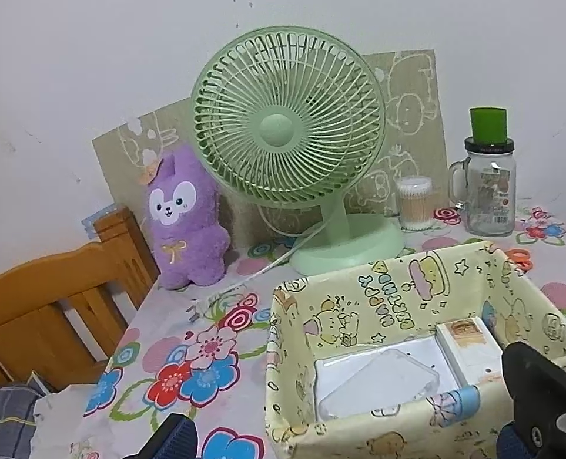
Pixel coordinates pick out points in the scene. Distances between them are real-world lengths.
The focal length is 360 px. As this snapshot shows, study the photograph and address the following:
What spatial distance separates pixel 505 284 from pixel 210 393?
30.0 centimetres

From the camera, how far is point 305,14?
0.503 metres

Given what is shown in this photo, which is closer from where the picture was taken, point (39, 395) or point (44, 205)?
point (44, 205)

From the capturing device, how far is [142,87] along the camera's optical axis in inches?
22.02

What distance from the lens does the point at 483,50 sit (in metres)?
0.492

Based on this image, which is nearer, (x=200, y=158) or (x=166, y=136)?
(x=200, y=158)

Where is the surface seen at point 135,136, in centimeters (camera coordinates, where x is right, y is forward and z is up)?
(-26.2, 59.4, 17.5)

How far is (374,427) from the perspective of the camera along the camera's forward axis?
153 millimetres

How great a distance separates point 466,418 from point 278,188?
0.310 m

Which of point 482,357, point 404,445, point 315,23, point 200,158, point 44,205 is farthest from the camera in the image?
point 44,205

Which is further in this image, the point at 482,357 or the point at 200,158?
the point at 200,158

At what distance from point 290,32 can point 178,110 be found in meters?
0.300

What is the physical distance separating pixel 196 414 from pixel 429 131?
53.8cm

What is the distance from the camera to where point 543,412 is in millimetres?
57

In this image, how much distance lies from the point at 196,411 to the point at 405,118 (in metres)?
0.518

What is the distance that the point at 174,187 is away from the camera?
557mm

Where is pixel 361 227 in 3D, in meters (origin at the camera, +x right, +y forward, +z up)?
(0.118, 0.543, 0.004)

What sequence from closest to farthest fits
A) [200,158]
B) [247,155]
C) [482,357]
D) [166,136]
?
[482,357]
[247,155]
[200,158]
[166,136]

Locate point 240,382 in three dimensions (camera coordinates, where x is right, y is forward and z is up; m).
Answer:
(-0.047, 0.343, -0.153)

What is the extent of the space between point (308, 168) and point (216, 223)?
0.762ft

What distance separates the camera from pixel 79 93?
0.560 meters

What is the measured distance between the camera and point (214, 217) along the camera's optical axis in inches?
22.40

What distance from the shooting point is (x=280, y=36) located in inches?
13.29
